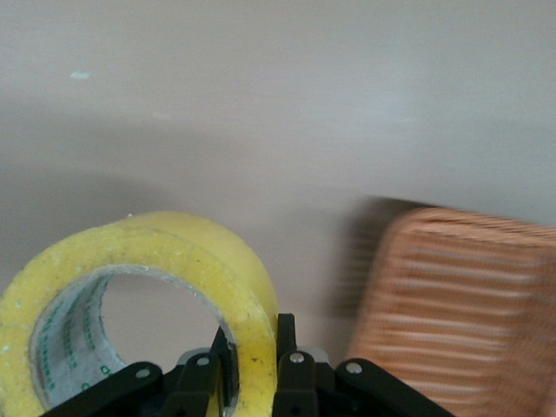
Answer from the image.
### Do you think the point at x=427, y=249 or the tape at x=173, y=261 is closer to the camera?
tape at x=173, y=261

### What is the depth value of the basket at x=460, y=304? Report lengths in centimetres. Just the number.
36.2

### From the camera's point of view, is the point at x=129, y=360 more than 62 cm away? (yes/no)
No.

